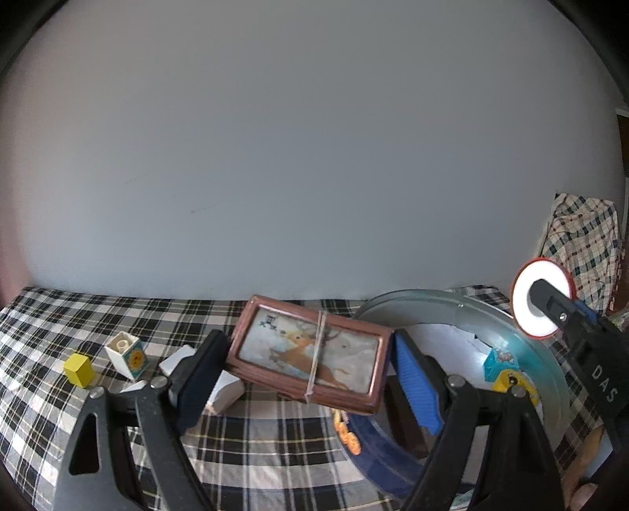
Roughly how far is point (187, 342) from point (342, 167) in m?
0.306

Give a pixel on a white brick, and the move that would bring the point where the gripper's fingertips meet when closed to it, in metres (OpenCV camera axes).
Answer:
(128, 354), offset (-0.176, 0.049, 0.047)

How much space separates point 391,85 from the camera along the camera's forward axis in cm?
26.1

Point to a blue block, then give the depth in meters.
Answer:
[497, 364], 0.197 meters

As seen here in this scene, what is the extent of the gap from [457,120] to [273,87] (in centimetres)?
30.2

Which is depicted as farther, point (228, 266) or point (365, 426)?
point (228, 266)

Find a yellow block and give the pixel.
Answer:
(79, 370)

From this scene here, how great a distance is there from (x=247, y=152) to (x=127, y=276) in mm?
277

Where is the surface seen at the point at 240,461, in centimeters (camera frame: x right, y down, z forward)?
(-5.3, 15.2, 13.9)

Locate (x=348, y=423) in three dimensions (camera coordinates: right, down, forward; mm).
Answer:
(30, 113, 148)

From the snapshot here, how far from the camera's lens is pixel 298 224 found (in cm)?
33.4

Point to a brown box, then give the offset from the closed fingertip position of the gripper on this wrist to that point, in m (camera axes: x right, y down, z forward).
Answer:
[307, 356], offset (0.000, 0.002, -0.033)

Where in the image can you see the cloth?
[244,440]

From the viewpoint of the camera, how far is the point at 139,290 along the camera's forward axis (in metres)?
0.329

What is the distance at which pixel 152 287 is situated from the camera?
33.1 centimetres

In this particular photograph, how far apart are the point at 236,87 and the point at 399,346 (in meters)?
0.338

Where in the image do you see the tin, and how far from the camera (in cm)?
(452, 311), 29.6 cm

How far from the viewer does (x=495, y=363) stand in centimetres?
20.0

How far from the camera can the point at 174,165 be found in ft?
0.898

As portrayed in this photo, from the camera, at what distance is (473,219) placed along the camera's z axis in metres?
0.374

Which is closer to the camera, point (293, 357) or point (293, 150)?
point (293, 357)

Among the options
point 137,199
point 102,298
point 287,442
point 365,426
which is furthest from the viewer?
point 102,298

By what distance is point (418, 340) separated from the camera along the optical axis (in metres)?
0.284
